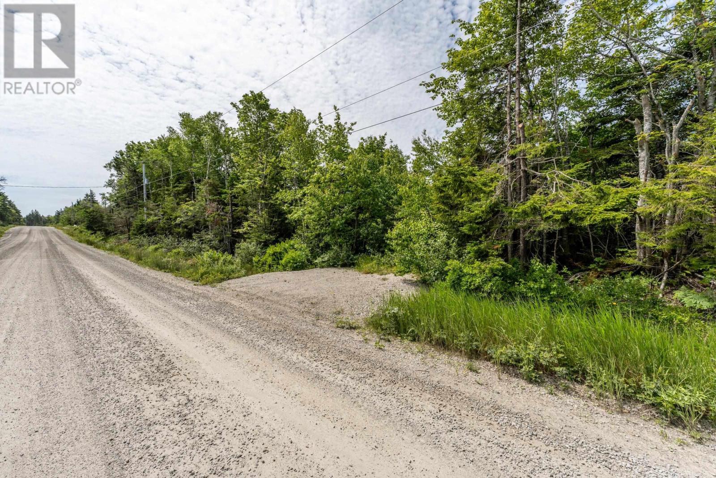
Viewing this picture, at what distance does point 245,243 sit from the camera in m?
12.4

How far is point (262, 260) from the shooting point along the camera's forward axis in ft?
36.1

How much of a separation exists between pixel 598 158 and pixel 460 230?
6.11m

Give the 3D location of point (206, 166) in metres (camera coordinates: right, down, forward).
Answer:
(-13.06, -6.23, 20.92)

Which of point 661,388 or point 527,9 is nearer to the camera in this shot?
point 661,388

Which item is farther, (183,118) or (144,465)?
(183,118)

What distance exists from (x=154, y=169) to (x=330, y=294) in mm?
30690

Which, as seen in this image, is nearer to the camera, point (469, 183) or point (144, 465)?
point (144, 465)

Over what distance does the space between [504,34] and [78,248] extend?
88.4 feet

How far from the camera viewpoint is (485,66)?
25.8ft

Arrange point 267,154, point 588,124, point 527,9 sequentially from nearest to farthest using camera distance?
point 527,9 < point 588,124 < point 267,154

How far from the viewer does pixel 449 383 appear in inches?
106

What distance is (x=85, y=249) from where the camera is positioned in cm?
1680

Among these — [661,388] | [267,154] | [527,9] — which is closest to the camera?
[661,388]

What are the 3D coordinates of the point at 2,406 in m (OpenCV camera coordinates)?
(-3.40, 1.60, 2.32)

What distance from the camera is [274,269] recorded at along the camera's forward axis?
10.4m

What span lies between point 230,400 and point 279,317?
8.00 ft

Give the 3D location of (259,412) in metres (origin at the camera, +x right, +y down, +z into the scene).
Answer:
(-0.92, 1.62, 2.26)

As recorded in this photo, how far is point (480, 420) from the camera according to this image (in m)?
2.15

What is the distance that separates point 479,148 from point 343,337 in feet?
25.8

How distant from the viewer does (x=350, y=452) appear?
6.02 feet

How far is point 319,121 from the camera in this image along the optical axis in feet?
40.8

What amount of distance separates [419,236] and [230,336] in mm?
5532
